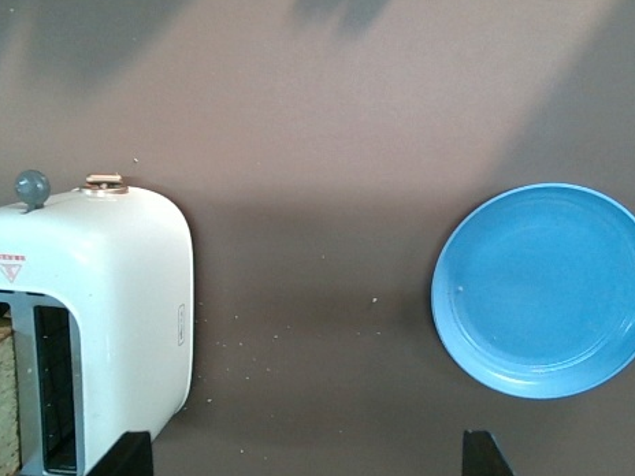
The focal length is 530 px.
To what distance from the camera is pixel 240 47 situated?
1.545 feet

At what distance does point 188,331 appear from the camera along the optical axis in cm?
50.3

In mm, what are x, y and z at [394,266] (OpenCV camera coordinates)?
(72, 26, 494)

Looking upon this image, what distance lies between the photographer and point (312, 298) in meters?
0.51

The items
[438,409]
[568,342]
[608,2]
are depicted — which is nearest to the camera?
[608,2]

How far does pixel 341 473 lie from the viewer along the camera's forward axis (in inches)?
21.42

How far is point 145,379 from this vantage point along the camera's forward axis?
16.30 inches

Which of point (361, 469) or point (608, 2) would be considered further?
point (361, 469)

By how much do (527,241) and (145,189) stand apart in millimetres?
356

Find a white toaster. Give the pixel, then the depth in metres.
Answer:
(107, 305), 0.362 metres

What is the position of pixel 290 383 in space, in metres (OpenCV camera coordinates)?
(-0.026, 0.145, 0.530)

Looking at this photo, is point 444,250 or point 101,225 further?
point 444,250

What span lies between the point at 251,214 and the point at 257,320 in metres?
0.10

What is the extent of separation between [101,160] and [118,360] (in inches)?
8.50

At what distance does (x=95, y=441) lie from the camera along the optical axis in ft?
1.23

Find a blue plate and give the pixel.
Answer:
[546,290]

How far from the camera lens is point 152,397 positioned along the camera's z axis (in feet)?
1.42

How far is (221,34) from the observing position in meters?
0.47

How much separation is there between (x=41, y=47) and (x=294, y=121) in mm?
241
